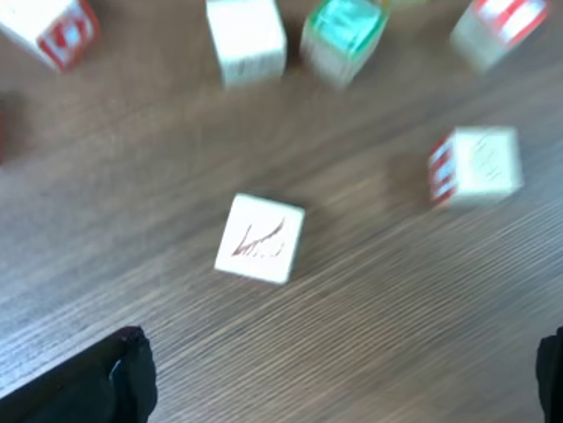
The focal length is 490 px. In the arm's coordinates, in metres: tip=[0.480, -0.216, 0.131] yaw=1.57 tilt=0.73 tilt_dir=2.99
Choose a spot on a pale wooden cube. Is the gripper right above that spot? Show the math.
Pale wooden cube: at (248, 29)
Going straight down, the gripper lands at: (313, 327)
Offset right in the image ≈ -0.035 m
Offset up in the image ≈ 0.131 m
Image right, in the arm's axes = (cos(yaw), sin(yaw)) = (cos(1.57), sin(1.57)) = (0.001, 1.000)
Image up, in the arm's axes = (-sin(yaw), cos(yaw)) = (-1.000, 0.001)
Move = offset right × image right + offset up × image up = -0.035 × (0.001, 1.000) + 0.131 × (-1.000, 0.001) = (-0.131, -0.035) m
New position = tip + move = (0.480, -0.216) + (-0.131, -0.035) = (0.349, -0.251) m
Distance to move = √((-0.131)² + (-0.035)²) = 0.136 m
Lined up (within 0.02 m)? 0.136 ≥ 0.02, so no
